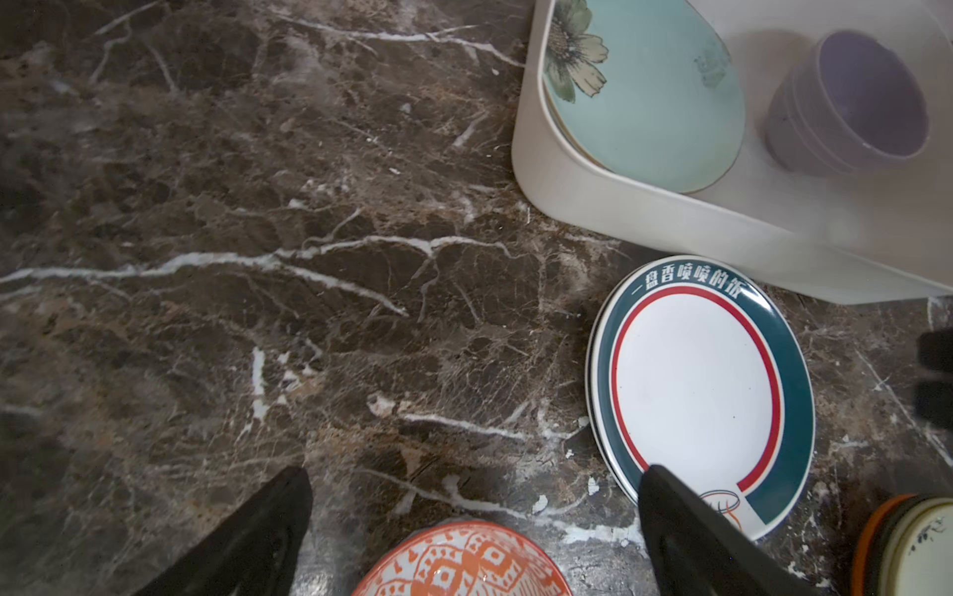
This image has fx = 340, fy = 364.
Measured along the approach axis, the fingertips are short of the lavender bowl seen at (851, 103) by 27 cm.
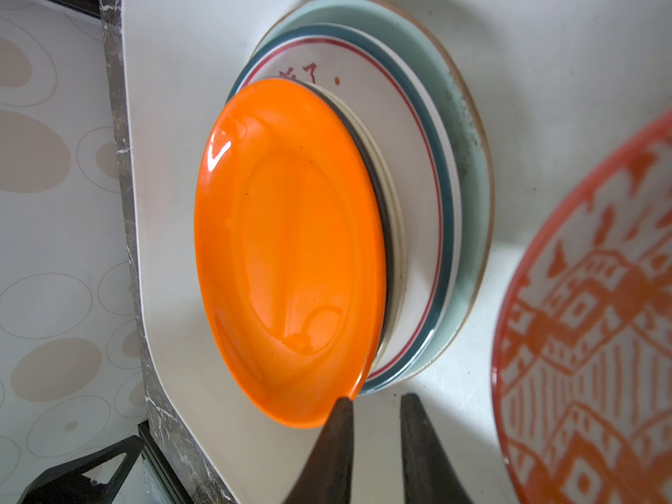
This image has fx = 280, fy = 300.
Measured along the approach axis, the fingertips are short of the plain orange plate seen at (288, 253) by 8 cm.
